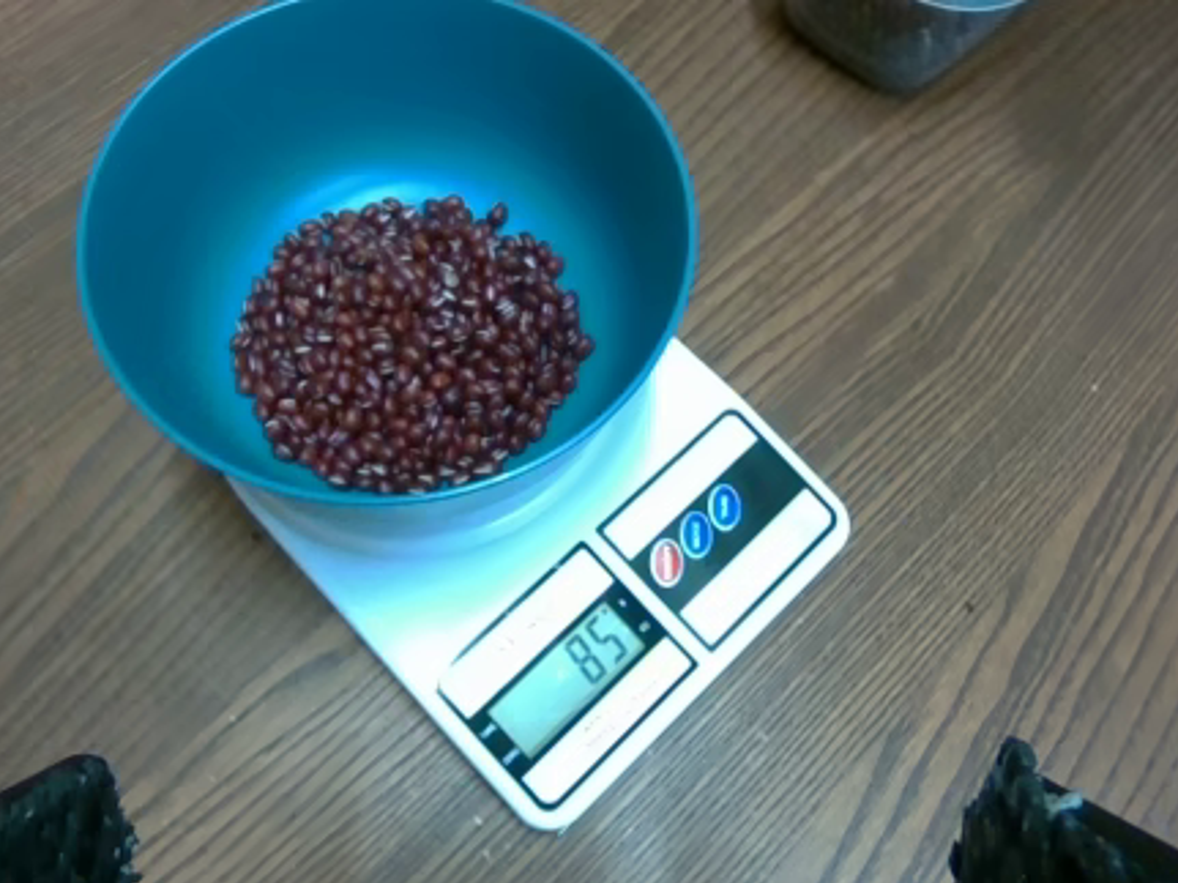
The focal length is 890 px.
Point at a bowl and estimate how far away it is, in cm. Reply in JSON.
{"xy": [343, 105], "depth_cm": 28.9}
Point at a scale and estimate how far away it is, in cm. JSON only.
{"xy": [561, 597], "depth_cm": 29.0}
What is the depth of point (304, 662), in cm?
29.8
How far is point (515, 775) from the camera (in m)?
0.273
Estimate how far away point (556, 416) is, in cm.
28.6
